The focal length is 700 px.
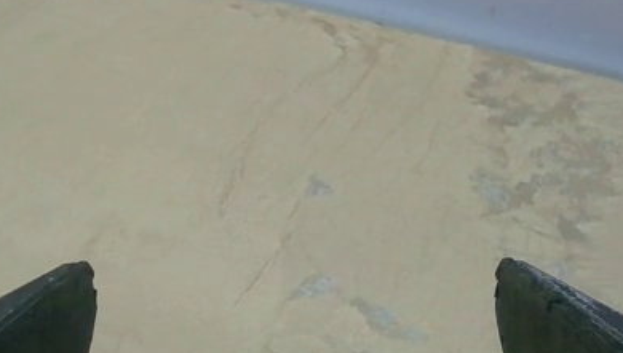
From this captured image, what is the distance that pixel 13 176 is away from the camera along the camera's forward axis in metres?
0.394

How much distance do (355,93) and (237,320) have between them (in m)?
0.197

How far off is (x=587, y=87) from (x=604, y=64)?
0.050 m

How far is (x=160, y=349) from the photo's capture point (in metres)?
0.335

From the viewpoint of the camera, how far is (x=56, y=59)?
18.26 inches

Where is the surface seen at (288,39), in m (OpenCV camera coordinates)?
(-0.018, -0.101, 0.514)

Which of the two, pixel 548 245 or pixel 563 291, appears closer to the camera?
pixel 563 291

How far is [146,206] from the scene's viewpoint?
391mm

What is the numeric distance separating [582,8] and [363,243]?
285 mm

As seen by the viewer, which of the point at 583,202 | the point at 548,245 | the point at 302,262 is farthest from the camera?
the point at 583,202

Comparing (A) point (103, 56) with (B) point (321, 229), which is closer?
(B) point (321, 229)

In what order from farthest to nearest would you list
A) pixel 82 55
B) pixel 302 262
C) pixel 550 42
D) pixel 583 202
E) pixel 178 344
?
pixel 550 42, pixel 82 55, pixel 583 202, pixel 302 262, pixel 178 344

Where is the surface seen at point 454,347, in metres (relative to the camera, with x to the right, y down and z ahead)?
(0.073, 0.088, 0.357)

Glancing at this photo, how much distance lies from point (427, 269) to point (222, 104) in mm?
172

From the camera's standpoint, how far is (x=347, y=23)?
1.757 feet

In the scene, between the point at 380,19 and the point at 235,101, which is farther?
the point at 380,19

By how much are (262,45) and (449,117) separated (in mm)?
143

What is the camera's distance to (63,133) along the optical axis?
421 mm

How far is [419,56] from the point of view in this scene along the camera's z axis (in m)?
0.521

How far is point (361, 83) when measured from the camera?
490 millimetres

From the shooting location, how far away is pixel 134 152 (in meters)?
0.418

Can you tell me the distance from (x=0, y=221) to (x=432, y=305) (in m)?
0.238

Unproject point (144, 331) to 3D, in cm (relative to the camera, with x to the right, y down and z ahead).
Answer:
(-8.3, 7.7, 34.0)
